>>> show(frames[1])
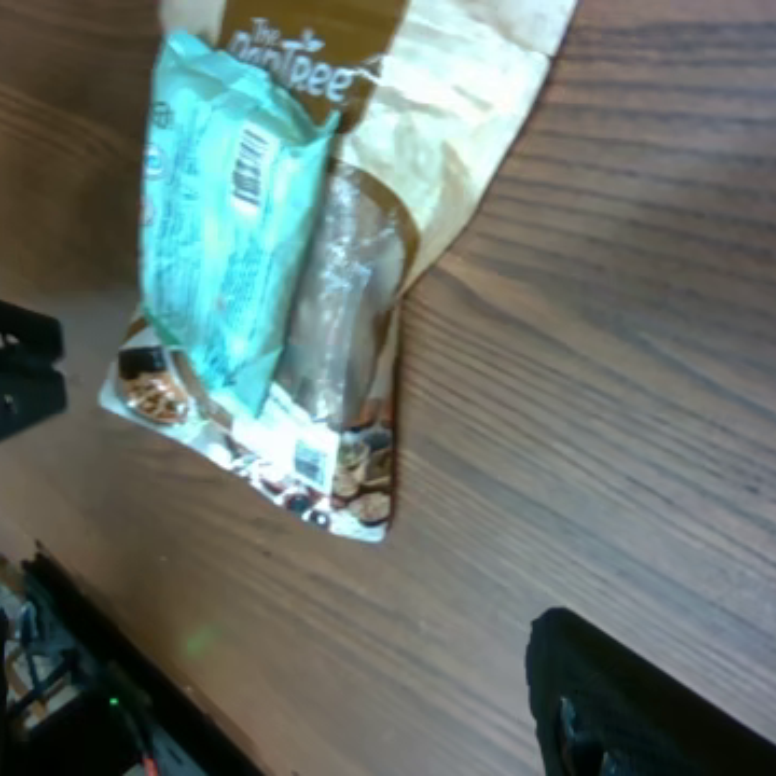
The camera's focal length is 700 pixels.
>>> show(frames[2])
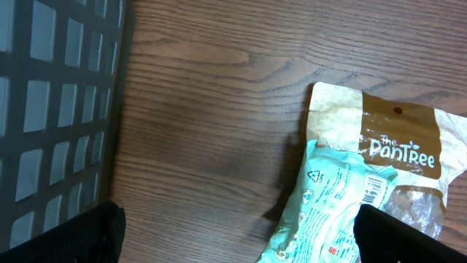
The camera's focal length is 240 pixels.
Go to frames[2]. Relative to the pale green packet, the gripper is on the left.
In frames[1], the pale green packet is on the left.
